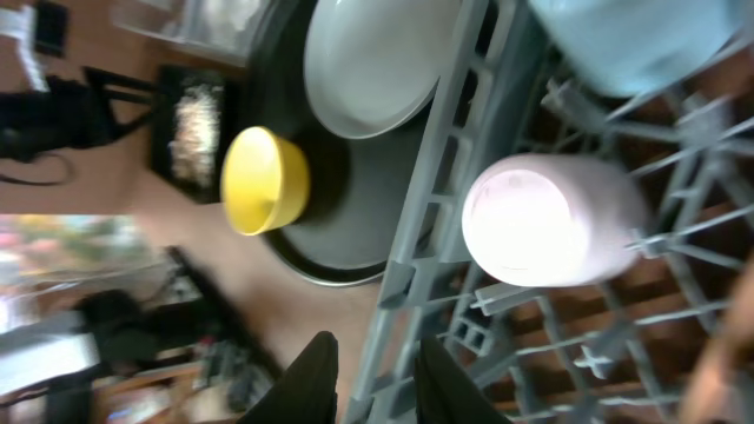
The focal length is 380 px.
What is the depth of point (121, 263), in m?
2.282
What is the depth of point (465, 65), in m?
0.203
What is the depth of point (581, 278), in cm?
18.1
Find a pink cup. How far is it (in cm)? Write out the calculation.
Position in the image: (548, 218)
Endpoints: (554, 154), (554, 286)
Span in pixels = 286 - 154 = 132 px
Real span ≈ 6.1 cm
Distance from the camera = focal length × real span / span in pixels = 380 × 6.1 / 132 = 17.6 cm
